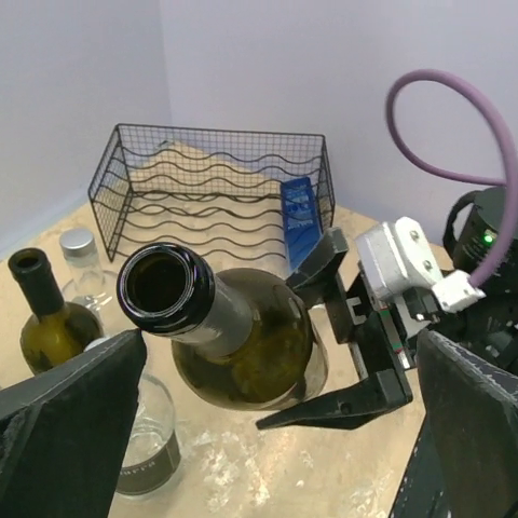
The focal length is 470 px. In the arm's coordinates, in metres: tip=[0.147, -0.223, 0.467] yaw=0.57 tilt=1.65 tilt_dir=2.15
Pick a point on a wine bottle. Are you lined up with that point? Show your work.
Wine bottle: at (232, 317)
Going straight down, the gripper lands: below the image
Error right in the image ≈ -0.018 m
Error up in the image ≈ 0.022 m
Image right, in the arm's axes = (cos(yaw), sin(yaw)) = (cos(0.57), sin(0.57)) = (0.842, 0.540)
Image up, in the arm's axes = (-sin(yaw), cos(yaw)) = (-0.540, 0.842)
Move = error right · image right + error up · image up = -0.018 · (0.842, 0.540) + 0.022 · (-0.540, 0.842) = (-0.027, 0.009) m
Target = tip + move = (0.147, -0.223) + (-0.027, 0.009) = (0.120, -0.214) m
Length of the move = √((-0.027)² + 0.009²) = 0.028 m
Lined up (within 0.02 m)? 0.028 ≥ 0.02, so no
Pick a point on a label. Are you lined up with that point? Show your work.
Label: at (144, 477)
Going straight down, the gripper lands: below the image
Error right in the image ≈ -0.119 m
Error up in the image ≈ 0.099 m
Image right, in the arm's axes = (cos(yaw), sin(yaw)) = (cos(0.57), sin(0.57)) = (0.842, 0.540)
Image up, in the arm's axes = (-sin(yaw), cos(yaw)) = (-0.540, 0.842)
Move = error right · image right + error up · image up = -0.119 · (0.842, 0.540) + 0.099 · (-0.540, 0.842) = (-0.154, 0.019) m
Target = tip + move = (0.147, -0.223) + (-0.154, 0.019) = (-0.007, -0.204) m
Length of the move = √((-0.154)² + 0.019²) = 0.155 m
Lined up (within 0.02 m)? 0.155 ≥ 0.02, so no
